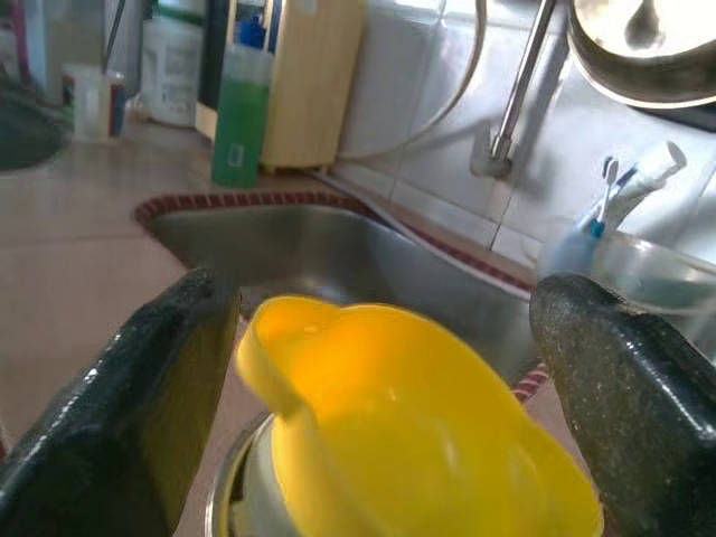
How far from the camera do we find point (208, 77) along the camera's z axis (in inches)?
28.22

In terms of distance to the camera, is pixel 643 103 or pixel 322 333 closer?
pixel 322 333

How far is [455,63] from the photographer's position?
61.8 centimetres

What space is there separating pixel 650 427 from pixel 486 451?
0.452 feet

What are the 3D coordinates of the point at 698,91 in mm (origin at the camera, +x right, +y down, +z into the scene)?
(309, -155, 413)

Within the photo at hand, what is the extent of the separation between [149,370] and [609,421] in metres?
0.071

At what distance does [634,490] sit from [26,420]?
0.235 metres

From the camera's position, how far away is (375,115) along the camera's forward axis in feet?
2.351

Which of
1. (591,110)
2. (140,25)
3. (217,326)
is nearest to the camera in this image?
(217,326)

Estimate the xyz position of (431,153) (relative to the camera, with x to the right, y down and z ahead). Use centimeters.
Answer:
(10.5, -15.7, 66.1)

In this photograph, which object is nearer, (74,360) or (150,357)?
(150,357)

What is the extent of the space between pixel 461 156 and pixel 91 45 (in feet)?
2.110

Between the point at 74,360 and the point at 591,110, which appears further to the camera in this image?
the point at 591,110

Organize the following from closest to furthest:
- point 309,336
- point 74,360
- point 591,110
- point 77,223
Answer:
1. point 309,336
2. point 74,360
3. point 77,223
4. point 591,110

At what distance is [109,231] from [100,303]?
0.120m

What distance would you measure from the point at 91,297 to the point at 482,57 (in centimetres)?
53.6

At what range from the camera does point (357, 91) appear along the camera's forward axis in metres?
0.732

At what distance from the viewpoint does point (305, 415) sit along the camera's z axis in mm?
136

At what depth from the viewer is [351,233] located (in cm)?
65.2

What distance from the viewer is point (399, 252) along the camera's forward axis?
0.609 m

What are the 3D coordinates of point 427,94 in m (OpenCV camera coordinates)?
(0.099, -0.241, 0.652)

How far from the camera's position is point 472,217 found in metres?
0.632

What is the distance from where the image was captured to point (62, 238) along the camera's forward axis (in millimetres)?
358
